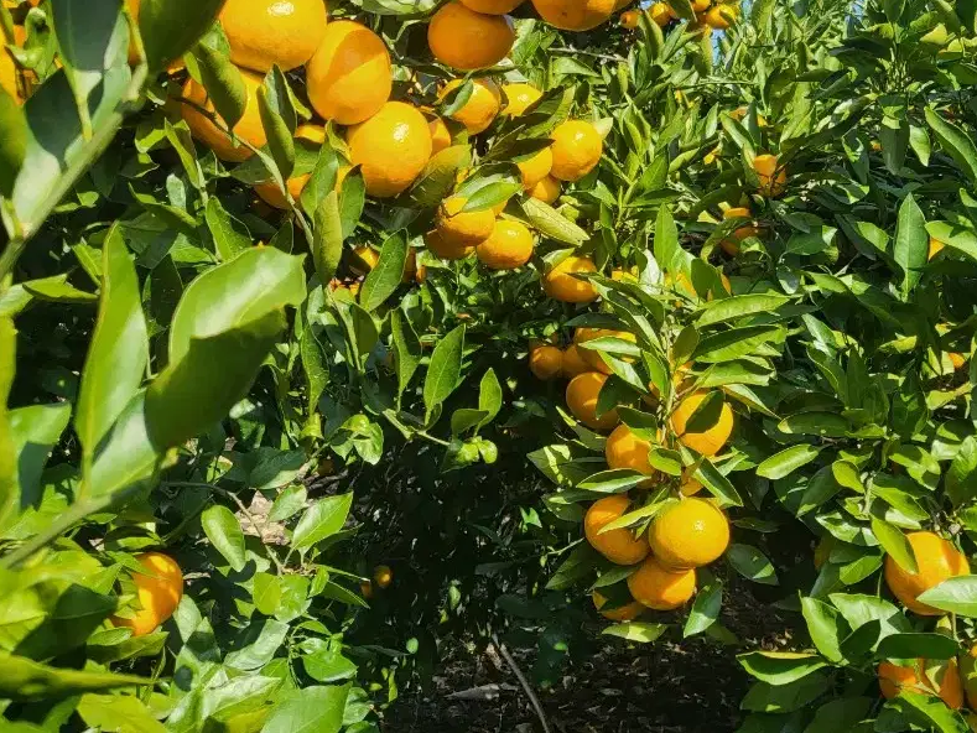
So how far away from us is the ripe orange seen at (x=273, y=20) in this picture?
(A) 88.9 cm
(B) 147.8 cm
A
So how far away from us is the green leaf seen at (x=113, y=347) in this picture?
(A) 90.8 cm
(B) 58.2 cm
B
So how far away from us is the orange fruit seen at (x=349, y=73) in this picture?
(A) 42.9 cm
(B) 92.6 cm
B
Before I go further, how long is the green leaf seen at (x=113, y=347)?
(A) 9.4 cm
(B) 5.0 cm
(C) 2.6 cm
A
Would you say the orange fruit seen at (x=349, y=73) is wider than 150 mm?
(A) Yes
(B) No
B
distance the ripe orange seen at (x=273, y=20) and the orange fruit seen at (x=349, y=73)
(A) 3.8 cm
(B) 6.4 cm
B
